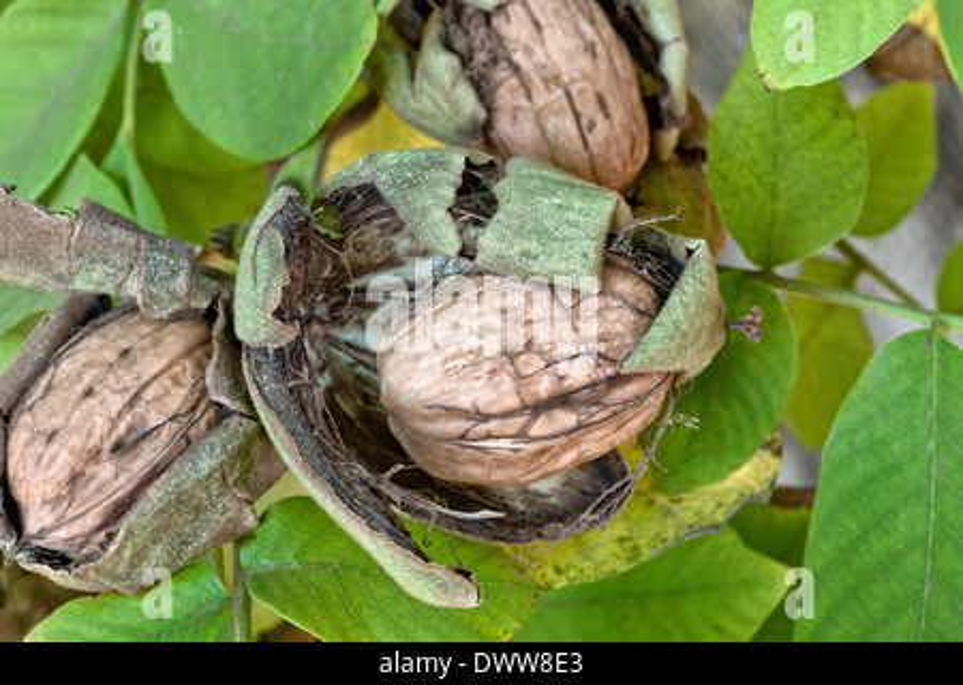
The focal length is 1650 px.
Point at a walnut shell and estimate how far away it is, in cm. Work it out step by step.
Pixel: (521, 375)
Edge pixels: (386, 407), (651, 324)
Size in the image = √((651 − 386)² + (407 − 324)²) = 278 px
Actual size ≈ 3.7 cm
Depth = focal length × actual size ÷ size in the image = 1650 × 3.7 ÷ 278 = 22.0 cm
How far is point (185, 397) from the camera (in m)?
0.23
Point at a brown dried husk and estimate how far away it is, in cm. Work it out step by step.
Pixel: (352, 382)
Edge pixels: (287, 227), (510, 540)
Size in the image = √((510 − 287)² + (540 − 227)²) = 384 px
Actual size ≈ 5.5 cm
Depth = focal length × actual size ÷ size in the image = 1650 × 5.5 ÷ 384 = 23.6 cm
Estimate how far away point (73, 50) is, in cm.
27.7
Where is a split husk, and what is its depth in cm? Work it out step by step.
Pixel: (454, 238)
Edge pixels: (262, 414), (702, 242)
Size in the image = √((702 − 262)² + (414 − 242)²) = 472 px
Actual size ≈ 6.4 cm
Depth = focal length × actual size ÷ size in the image = 1650 × 6.4 ÷ 472 = 22.4 cm
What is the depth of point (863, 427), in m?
0.24
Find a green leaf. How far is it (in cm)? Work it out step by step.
Pixel: (362, 589)
Edge pixels: (242, 557), (525, 615)
Size in the image = √((525 − 242)² + (615 − 557)²) = 289 px
Actual size ≈ 4.2 cm
Depth = focal length × actual size ÷ size in the image = 1650 × 4.2 ÷ 289 = 24.0 cm
